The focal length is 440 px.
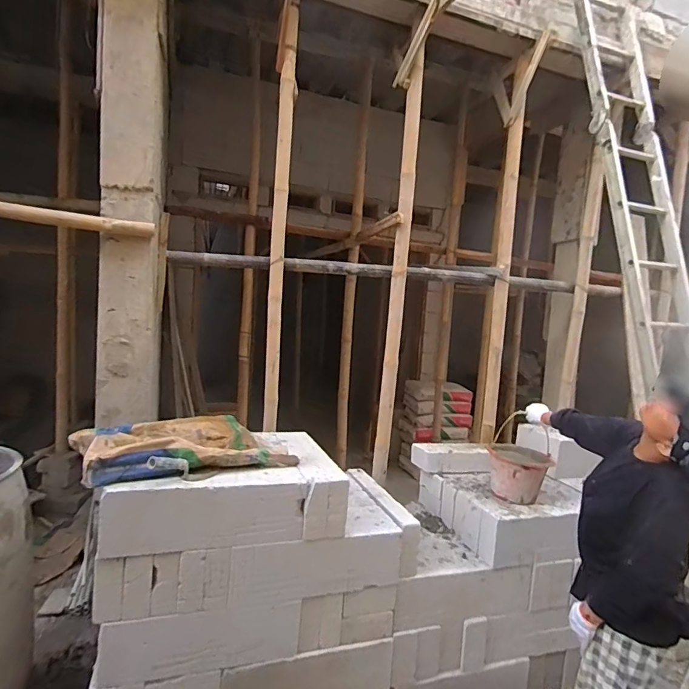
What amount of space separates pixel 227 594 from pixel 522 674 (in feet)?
4.296

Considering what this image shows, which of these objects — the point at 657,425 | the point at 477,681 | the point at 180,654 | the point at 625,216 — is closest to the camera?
the point at 657,425

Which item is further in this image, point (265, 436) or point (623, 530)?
point (265, 436)

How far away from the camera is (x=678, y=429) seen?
1146 mm

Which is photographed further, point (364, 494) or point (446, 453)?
point (446, 453)

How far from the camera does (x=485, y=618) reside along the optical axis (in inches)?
69.13

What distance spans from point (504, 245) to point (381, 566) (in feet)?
6.056

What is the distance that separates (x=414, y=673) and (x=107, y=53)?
270.3cm

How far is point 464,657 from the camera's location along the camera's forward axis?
174.3 centimetres

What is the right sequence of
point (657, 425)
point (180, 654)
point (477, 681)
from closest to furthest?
point (657, 425) < point (180, 654) < point (477, 681)

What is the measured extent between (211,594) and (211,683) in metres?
0.302

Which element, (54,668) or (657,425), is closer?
(657,425)

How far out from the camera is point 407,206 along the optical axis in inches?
88.25

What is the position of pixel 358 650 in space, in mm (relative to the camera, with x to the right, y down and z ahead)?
(51, 1105, 1607)

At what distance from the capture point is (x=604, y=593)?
123.6 centimetres

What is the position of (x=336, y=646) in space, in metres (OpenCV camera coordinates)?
(-0.027, 1.073, 1.578)

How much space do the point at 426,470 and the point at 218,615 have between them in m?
1.132

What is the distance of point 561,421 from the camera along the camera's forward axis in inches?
66.83

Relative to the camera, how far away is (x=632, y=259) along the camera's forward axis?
2090 mm

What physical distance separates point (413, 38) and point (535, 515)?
86.49 inches

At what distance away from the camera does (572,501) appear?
1922 mm

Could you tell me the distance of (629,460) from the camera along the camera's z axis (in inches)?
51.57

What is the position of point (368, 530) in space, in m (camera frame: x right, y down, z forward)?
(0.086, 0.665, 1.590)
